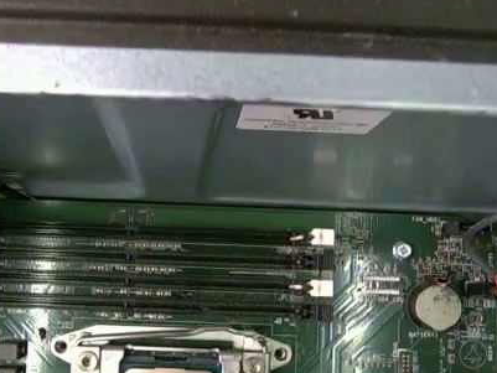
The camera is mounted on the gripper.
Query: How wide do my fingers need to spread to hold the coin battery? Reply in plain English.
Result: The breadth of the coin battery is about 0.9in.
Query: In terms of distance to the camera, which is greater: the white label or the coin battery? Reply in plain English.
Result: For the white label versus the coin battery, the deeper object is the coin battery.
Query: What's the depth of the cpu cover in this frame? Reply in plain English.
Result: The distance between the lens and the cpu cover is 8.0in.
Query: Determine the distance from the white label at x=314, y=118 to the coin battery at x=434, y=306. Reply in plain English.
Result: Going straight from the white label to the coin battery covers 5.5in.
